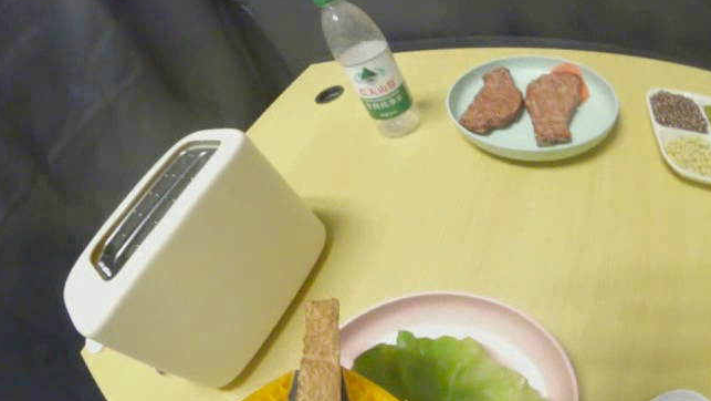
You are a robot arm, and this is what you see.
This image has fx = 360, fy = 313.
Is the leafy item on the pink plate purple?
No, the leafy item on the pink plate is green.
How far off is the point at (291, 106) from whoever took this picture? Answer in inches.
About 26.2 inches.
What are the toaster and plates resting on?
They are resting on a pale yellow table with a curved edge.
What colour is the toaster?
The toaster is white or cream.
